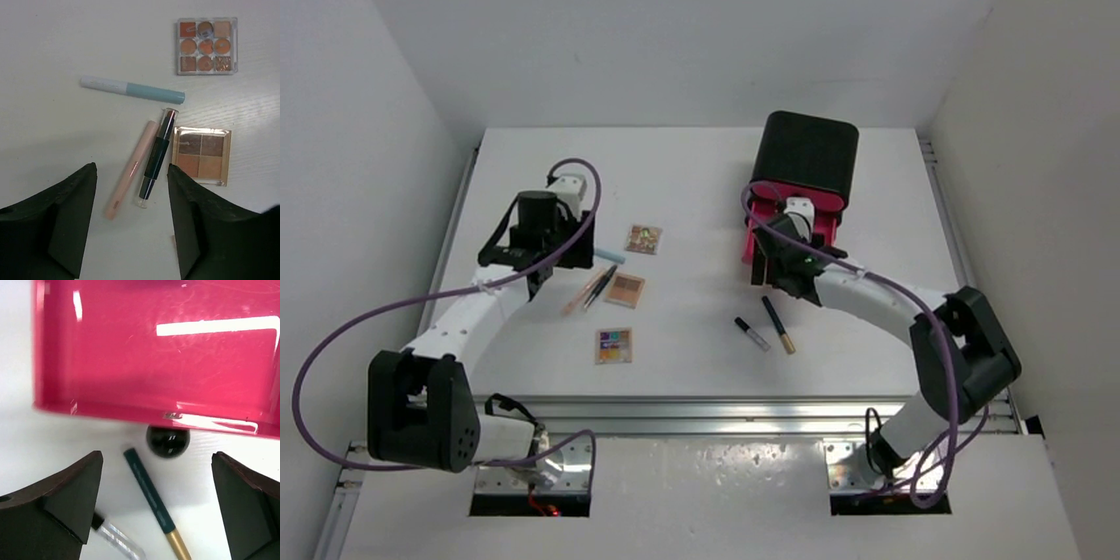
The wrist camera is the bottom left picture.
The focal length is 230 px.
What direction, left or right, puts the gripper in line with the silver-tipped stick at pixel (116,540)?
Left

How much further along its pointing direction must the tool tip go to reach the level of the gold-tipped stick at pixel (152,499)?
10 mm

